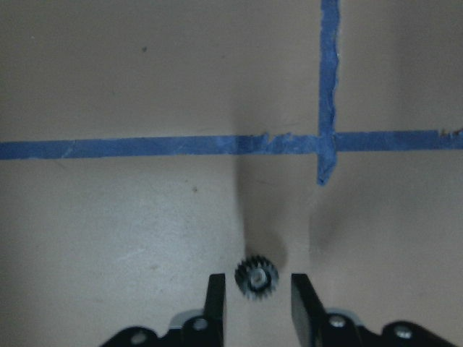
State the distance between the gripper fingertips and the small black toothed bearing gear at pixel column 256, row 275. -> 0.021 m
